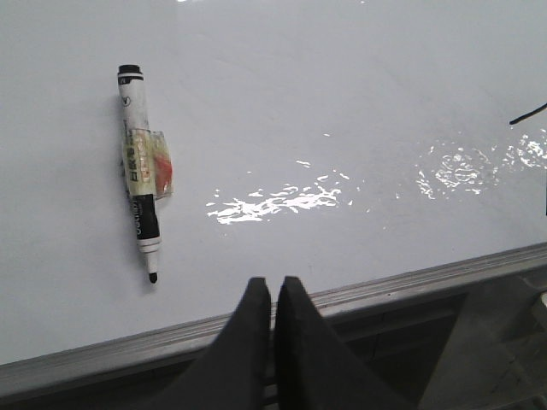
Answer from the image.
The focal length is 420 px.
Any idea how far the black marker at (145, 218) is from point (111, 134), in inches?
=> ~2.5 in
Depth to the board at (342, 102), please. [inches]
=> ~12.3 in
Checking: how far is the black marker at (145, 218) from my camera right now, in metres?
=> ~0.259 m
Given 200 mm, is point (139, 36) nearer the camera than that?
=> No
